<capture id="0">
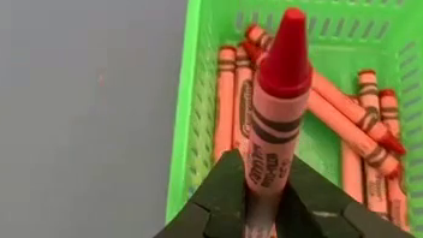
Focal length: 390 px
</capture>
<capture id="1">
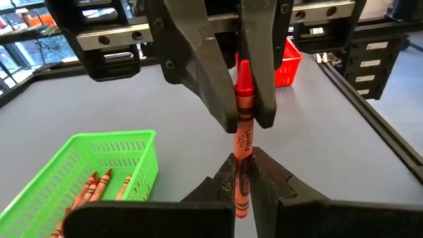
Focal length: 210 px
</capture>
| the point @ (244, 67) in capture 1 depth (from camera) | 82 millimeters |
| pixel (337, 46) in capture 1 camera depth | 152 millimeters |
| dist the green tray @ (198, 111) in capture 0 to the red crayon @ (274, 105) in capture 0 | 85 millimeters |
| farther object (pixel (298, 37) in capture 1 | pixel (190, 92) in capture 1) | pixel (190, 92) in capture 1 |
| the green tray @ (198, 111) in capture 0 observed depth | 151 millimeters |
